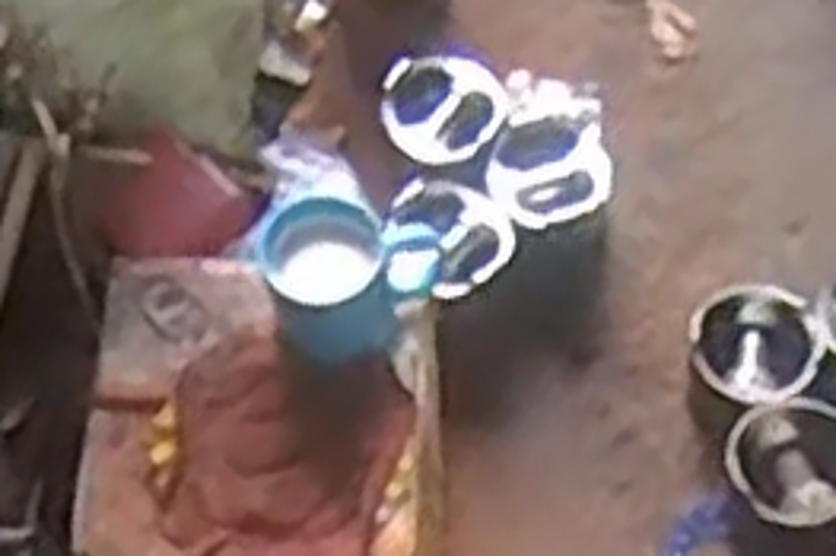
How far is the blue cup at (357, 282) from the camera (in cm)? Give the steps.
Edge pixels: (254, 258), (438, 258)
Real size ≈ 12.0 cm
Size in the image = 438 − 254 = 184 px
Focal length ≈ 1940 px
Distance from the camera = focal length × real size / size in the image = 1940 × 12.0 / 184 = 126.5 cm
